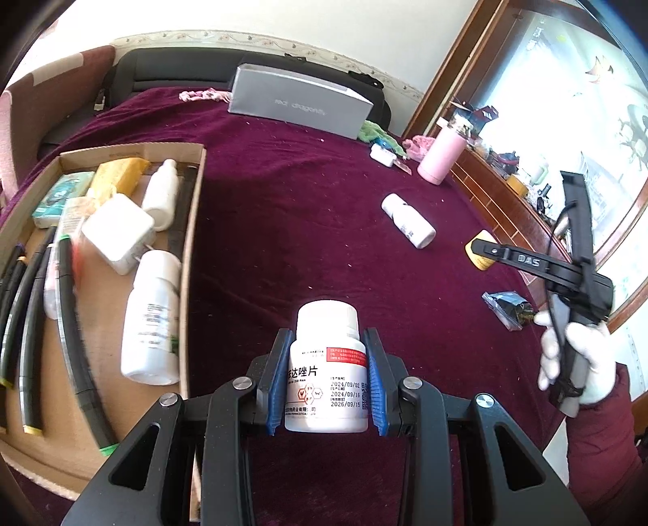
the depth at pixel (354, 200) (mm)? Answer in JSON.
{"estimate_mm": 316}
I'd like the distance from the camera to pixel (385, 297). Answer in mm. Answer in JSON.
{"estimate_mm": 225}
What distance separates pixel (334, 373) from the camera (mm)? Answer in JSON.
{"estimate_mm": 83}
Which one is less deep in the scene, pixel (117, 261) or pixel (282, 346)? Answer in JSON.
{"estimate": "pixel (282, 346)"}
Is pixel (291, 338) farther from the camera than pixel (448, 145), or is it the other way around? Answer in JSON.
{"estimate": "pixel (448, 145)"}
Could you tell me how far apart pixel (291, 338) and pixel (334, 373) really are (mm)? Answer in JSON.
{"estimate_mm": 31}
